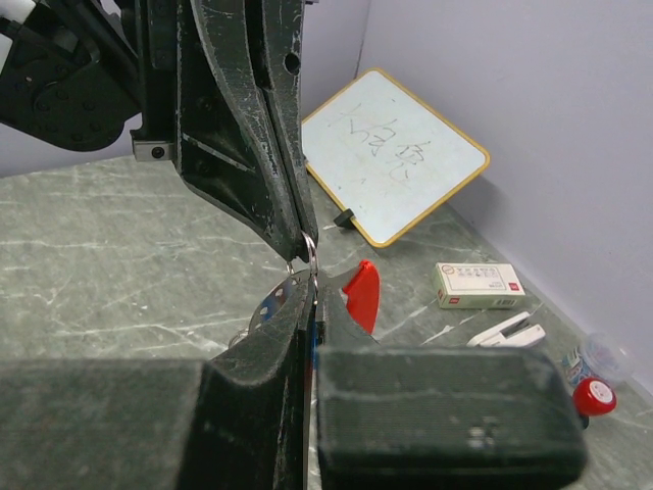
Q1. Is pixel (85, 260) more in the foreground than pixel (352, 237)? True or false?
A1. true

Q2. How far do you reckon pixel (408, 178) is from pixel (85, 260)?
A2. 0.455 m

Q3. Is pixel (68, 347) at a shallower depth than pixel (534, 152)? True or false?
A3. true

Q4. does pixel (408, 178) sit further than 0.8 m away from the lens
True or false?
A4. false

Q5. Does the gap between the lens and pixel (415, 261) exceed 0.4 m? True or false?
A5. true

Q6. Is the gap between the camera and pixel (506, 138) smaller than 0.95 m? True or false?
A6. true

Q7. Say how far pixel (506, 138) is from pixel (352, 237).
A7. 0.272 m

